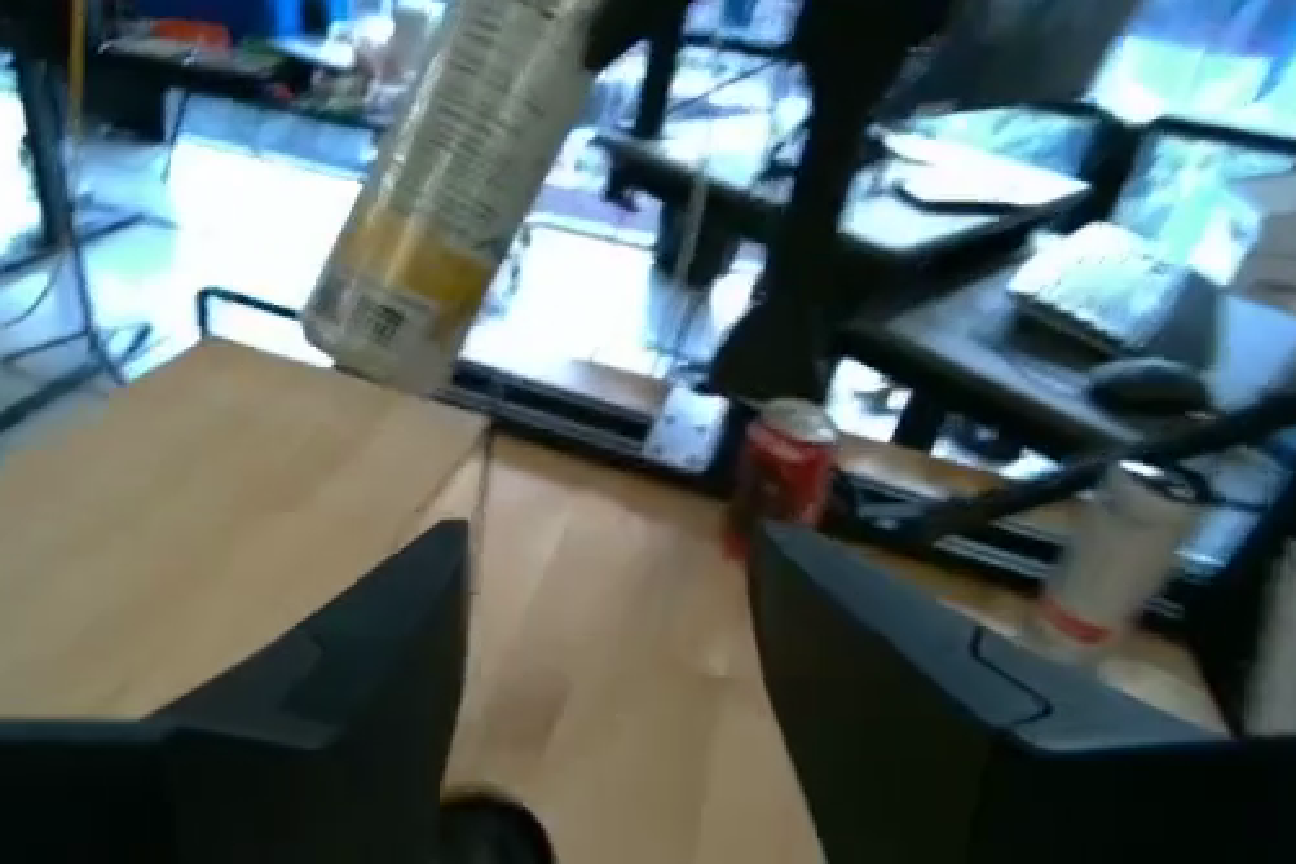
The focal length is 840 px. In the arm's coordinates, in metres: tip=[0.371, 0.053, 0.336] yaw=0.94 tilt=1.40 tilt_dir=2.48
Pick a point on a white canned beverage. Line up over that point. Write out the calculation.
White canned beverage: pixel (485, 117)
Going straight down, the gripper lands: below the image
Error right in the image ≈ -0.027 m
Error up in the image ≈ 0.187 m
Image right, in the arm's axes = (cos(yaw), sin(yaw)) = (cos(0.94), sin(0.94)) = (0.590, 0.808)
Image up, in the arm's axes = (-sin(yaw), cos(yaw)) = (-0.808, 0.590)
Move = error right · image right + error up · image up = -0.027 · (0.590, 0.808) + 0.187 · (-0.808, 0.590) = (-0.167, 0.089) m
New position = tip + move = (0.371, 0.053) + (-0.167, 0.089) = (0.204, 0.142) m
Length of the move = √((-0.167)² + 0.089²) = 0.189 m
Lined up already (within 0.02 m)? 0.189 ≥ 0.02, so no
